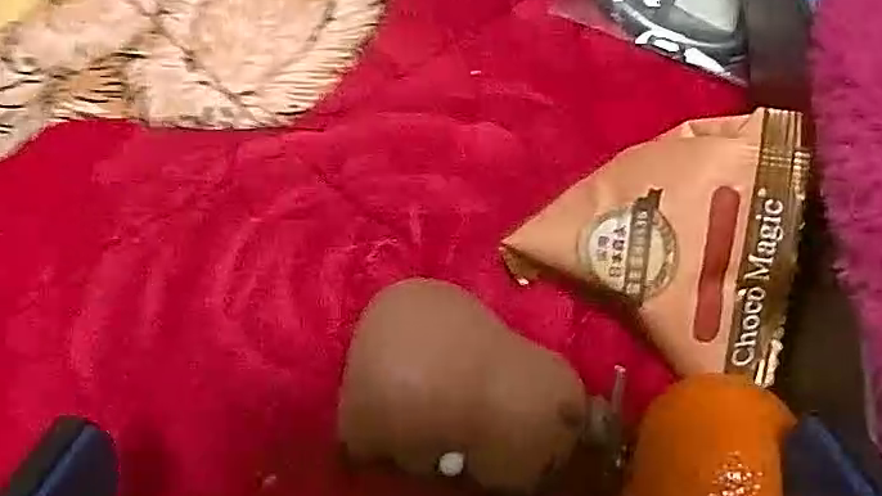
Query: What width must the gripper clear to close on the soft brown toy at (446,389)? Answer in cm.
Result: ~2.8 cm
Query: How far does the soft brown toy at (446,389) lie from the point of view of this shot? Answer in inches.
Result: ~4.8 in
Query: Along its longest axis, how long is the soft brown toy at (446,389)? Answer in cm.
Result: ~4.0 cm
